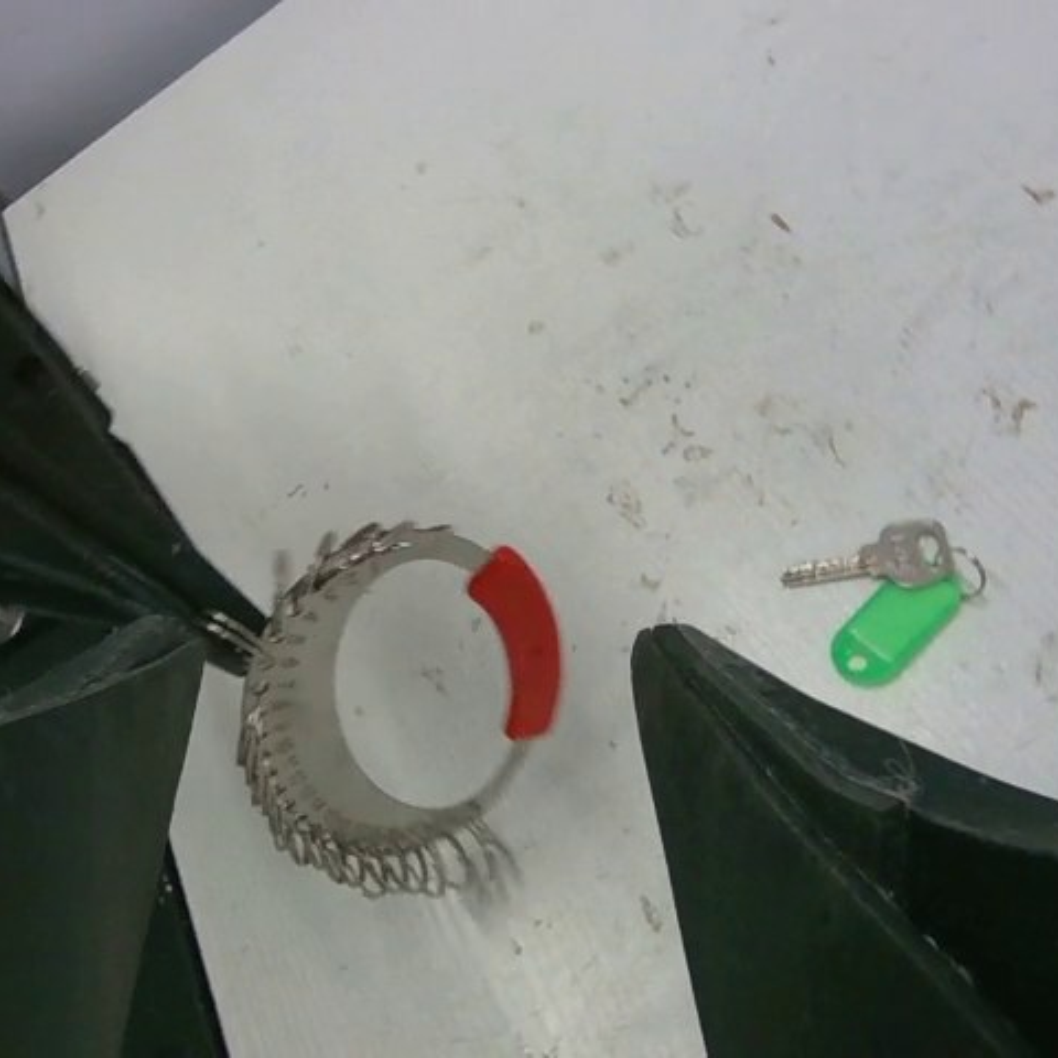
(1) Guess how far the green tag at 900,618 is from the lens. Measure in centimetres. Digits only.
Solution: 30.8
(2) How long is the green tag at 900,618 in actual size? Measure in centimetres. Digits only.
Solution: 4.2
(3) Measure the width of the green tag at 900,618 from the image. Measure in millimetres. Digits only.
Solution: 21
